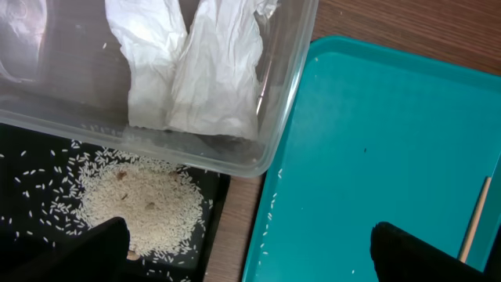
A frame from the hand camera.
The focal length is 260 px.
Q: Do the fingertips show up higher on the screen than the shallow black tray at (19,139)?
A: No.
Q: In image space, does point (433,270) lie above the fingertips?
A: No.
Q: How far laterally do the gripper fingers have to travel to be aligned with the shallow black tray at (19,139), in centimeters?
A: Left by 25.5 cm.
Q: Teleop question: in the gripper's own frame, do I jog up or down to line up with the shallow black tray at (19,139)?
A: Down.
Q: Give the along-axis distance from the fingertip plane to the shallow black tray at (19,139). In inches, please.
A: Roughly 7.0 in.
